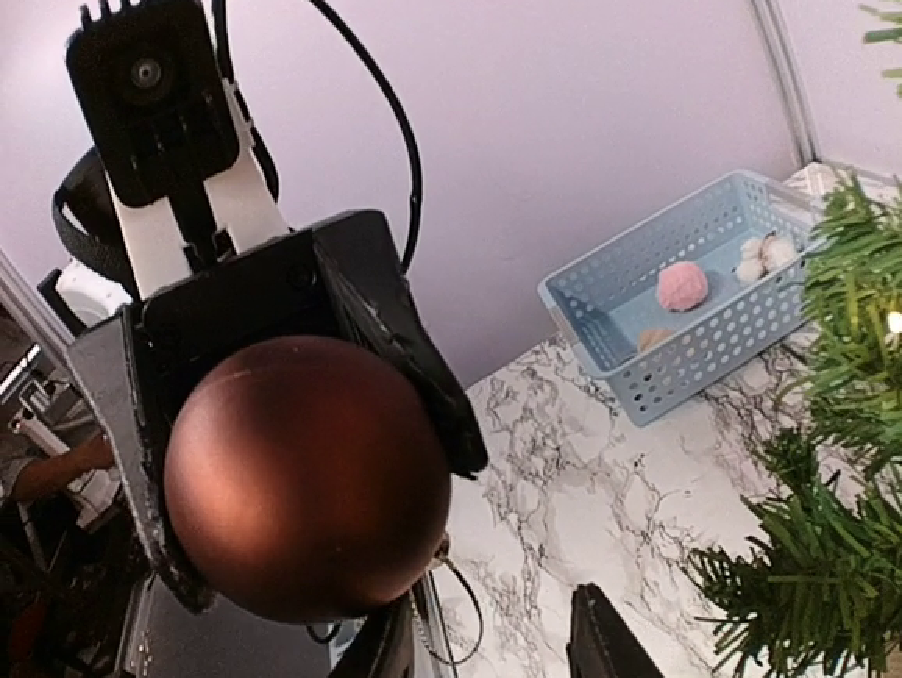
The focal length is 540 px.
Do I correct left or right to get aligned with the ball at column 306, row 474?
Left
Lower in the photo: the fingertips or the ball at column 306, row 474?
The fingertips
